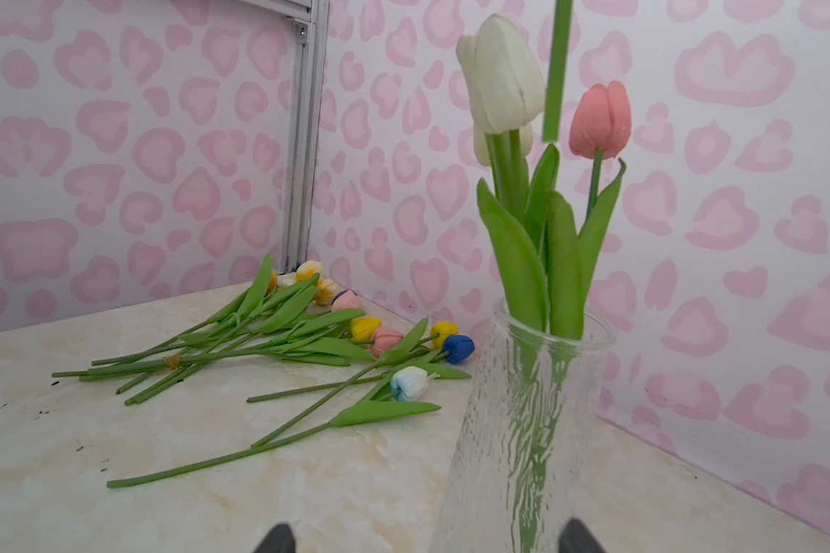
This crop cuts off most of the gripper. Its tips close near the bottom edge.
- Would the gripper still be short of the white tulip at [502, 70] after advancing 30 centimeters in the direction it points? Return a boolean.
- False
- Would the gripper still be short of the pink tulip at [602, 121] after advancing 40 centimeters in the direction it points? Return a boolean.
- False
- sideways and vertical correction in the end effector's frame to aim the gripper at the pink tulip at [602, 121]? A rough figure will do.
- 11 centimeters right and 3 centimeters up.
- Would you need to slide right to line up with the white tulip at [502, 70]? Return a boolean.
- True
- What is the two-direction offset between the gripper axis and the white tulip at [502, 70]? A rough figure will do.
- 4 centimeters right and 7 centimeters up.
